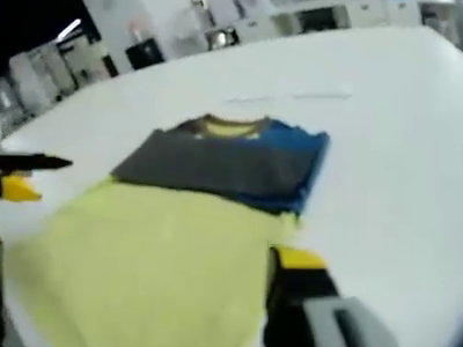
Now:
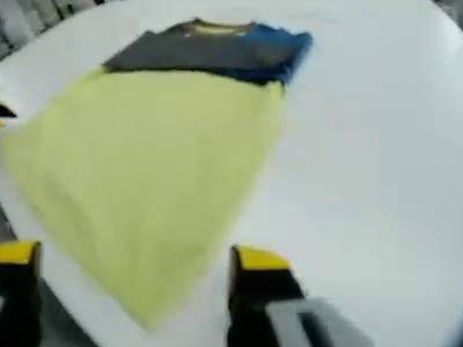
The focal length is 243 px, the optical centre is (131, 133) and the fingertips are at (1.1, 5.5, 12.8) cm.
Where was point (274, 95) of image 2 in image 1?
[288, 229]
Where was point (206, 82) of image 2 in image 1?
[219, 209]
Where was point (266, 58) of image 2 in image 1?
[282, 178]
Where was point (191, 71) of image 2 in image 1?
[203, 192]
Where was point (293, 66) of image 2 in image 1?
[309, 185]
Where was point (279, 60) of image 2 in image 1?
[295, 181]
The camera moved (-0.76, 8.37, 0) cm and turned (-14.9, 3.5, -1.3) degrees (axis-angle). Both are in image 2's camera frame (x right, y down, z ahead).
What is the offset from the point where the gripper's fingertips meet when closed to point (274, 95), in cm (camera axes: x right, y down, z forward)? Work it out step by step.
In image 1: (288, 229)
Lens distortion: too large to triangulate
Depth by eye ≈ 21.1 cm
Right of the camera ≈ 14.3 cm
Down from the camera ≈ -3.8 cm
Offset = (right, down, depth) - fingertips = (14.3, -3.8, 21.1) - (1.1, 5.5, 12.8) = (13.2, -9.3, 8.3) cm
Would the fingertips close on that exact spot? no
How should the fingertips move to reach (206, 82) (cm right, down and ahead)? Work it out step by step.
In image 1: (219, 209)
Lens distortion: too large to triangulate
Depth by eye ≈ 28.2 cm
Right of the camera ≈ 9.2 cm
Down from the camera ≈ -6.2 cm
Offset = (right, down, depth) - fingertips = (9.2, -6.2, 28.2) - (1.1, 5.5, 12.8) = (8.1, -11.7, 15.4) cm
Would the fingertips close on that exact spot? no
